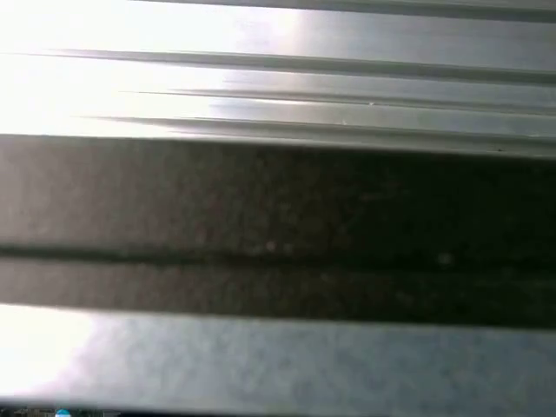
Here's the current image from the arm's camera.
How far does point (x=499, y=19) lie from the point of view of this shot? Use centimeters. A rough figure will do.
~20cm
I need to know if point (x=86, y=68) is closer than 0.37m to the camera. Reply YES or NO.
YES
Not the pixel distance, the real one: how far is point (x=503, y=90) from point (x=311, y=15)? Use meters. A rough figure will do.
~0.12m
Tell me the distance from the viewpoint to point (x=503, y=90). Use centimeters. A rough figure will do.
~20cm
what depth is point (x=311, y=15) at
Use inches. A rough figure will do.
~8in
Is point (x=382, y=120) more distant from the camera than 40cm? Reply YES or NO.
NO
